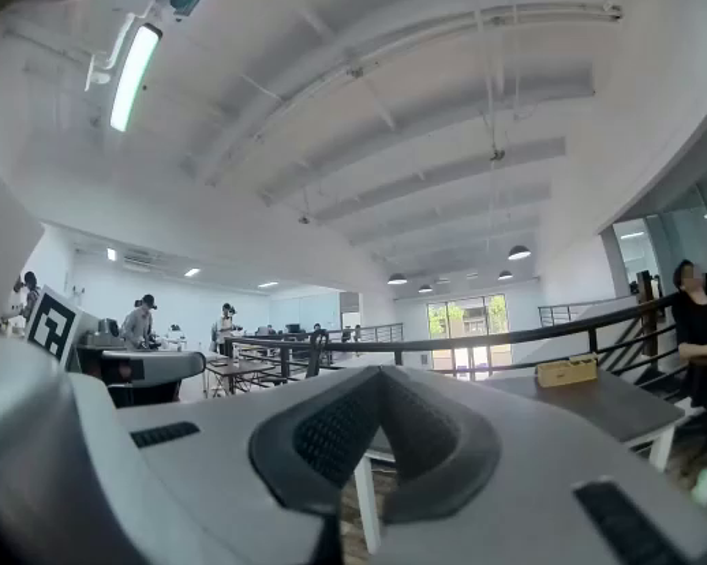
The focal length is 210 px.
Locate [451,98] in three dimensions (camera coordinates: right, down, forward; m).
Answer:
(1.153, -2.295, 1.804)

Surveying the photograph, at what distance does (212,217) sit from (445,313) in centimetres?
635.0

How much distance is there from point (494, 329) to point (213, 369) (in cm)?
663.6

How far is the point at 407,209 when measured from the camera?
4.673 metres

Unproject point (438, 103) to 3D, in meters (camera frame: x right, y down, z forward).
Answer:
(1.017, -2.275, 1.898)

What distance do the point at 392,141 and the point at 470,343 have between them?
106.84 inches

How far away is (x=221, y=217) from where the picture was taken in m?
3.183

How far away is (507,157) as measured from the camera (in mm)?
2619

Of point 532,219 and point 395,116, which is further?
point 532,219

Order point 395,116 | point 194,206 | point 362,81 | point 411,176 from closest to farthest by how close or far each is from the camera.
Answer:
point 362,81 < point 395,116 < point 194,206 < point 411,176

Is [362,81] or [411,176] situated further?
[411,176]

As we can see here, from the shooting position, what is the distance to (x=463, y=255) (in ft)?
19.746

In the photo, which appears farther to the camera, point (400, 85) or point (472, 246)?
point (472, 246)

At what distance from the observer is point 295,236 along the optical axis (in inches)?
179.55

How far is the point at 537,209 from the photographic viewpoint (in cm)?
384.4

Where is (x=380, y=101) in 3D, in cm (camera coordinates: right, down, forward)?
(26.0, -220.0, 195.6)

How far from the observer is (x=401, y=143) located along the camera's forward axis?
248.0 cm

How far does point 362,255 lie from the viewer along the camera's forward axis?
269.33 inches

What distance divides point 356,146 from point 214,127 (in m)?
1.988

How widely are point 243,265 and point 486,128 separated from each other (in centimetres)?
461.9

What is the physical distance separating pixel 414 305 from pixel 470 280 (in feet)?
6.523

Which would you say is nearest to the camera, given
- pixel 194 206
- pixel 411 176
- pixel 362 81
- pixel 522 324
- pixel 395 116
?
pixel 362 81

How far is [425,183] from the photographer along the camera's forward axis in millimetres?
3565
